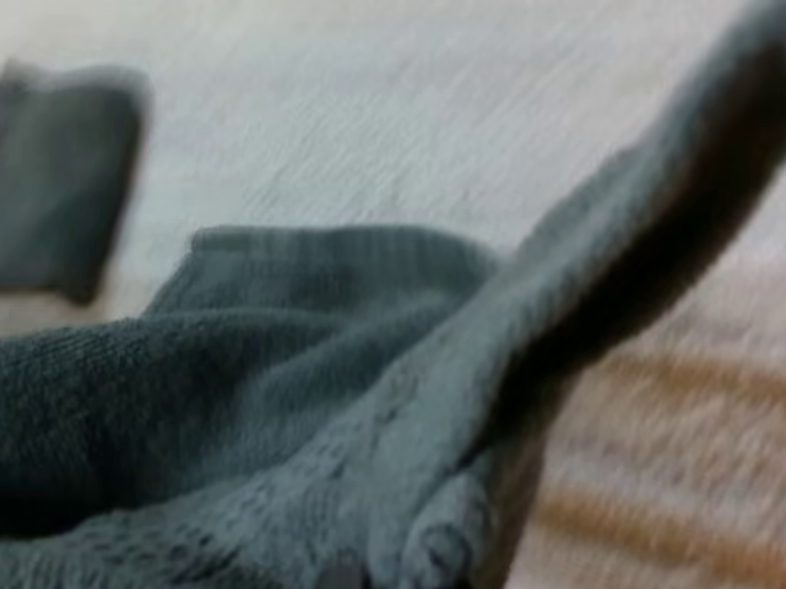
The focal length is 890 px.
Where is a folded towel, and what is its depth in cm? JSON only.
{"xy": [37, 183], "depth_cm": 51.8}
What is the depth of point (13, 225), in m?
0.521
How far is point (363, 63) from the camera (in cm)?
44.2
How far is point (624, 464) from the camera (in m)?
0.347
